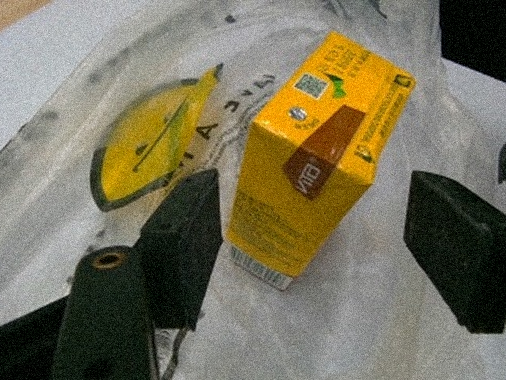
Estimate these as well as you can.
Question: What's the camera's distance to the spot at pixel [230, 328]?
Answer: 6.7 in

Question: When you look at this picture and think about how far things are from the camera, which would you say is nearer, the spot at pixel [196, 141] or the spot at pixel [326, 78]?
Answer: the spot at pixel [326, 78]

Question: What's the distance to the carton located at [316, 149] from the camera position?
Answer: 4.0 in

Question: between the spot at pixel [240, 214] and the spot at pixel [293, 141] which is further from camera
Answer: the spot at pixel [240, 214]

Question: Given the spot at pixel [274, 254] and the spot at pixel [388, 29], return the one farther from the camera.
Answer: the spot at pixel [388, 29]

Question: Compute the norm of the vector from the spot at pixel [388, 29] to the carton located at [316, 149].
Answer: 7.3 in

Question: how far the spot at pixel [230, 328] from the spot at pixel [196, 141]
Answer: 4.7 in

